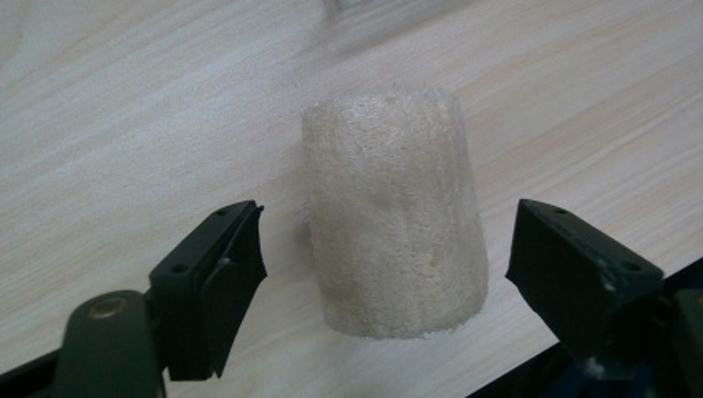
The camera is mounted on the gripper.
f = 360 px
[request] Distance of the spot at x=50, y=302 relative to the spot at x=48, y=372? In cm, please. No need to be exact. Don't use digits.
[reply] thirteen centimetres
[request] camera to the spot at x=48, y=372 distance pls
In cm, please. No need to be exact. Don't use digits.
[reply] six centimetres
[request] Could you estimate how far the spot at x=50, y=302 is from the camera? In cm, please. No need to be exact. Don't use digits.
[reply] fifteen centimetres
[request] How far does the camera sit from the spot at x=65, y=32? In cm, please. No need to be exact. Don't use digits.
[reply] fourteen centimetres
